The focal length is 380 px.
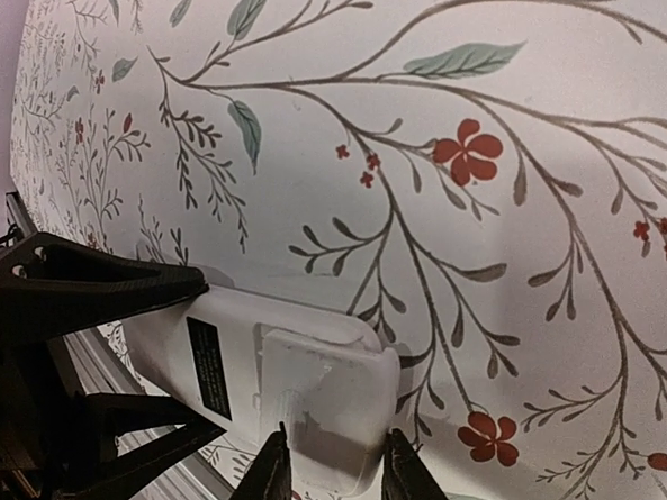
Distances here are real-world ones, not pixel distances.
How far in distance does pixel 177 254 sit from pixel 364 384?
0.10 metres

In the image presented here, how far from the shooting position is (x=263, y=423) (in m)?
0.11

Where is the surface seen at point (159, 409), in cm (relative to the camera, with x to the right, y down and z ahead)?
(-7.8, 7.2, 15.1)

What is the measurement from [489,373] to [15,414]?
0.14m

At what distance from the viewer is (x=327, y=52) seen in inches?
3.82

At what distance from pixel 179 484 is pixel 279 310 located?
0.652 ft

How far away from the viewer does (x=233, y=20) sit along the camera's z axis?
0.379 ft

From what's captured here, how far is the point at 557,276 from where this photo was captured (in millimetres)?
74

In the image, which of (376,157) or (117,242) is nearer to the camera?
(376,157)

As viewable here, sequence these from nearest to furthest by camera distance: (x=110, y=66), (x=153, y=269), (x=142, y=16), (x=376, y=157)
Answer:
(x=376, y=157) < (x=153, y=269) < (x=142, y=16) < (x=110, y=66)

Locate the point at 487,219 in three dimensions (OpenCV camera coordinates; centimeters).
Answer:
(3.5, -0.7, 8.1)

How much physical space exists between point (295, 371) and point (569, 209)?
7.8 cm

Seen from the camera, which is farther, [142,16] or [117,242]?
[117,242]

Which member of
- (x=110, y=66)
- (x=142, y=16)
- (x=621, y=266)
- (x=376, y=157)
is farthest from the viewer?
(x=110, y=66)

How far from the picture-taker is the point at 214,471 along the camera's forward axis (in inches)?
7.45

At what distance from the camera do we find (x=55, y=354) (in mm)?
130

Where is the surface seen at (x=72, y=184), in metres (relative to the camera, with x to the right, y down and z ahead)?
(-0.188, -0.047, 0.230)

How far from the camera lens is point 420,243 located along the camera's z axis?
3.63 inches

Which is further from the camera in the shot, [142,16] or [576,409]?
[142,16]

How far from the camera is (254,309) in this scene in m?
0.11

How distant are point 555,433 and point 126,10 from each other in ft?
0.84

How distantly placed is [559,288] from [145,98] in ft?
0.58

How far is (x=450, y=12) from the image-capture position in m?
0.08
